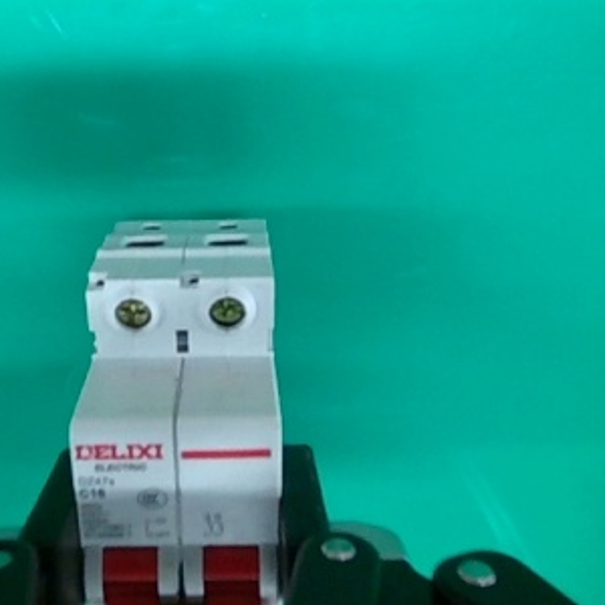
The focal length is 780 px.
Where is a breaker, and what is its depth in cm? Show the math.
Location: (176, 428)
Edges: (71, 440), (281, 440)
Apparent span = 281 - 71 = 210 px
Physical span ≈ 3.5 cm
Distance from the camera = focal length * physical span / apparent span = 780 * 3.5 / 210 = 13.0 cm
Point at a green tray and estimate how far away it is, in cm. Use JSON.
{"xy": [539, 115], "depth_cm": 19.9}
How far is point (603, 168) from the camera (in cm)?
20.3
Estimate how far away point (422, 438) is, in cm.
22.1
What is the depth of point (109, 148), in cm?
20.0
